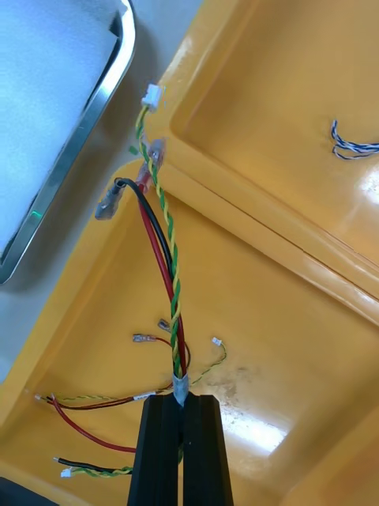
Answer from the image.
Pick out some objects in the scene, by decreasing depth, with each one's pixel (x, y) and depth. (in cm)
- blue white twisted wire: [362, 150], 24.1 cm
- white foam sheet: [54, 54], 22.8 cm
- metal tray: [122, 26], 20.0 cm
- yellow plastic bin: [258, 196], 19.4 cm

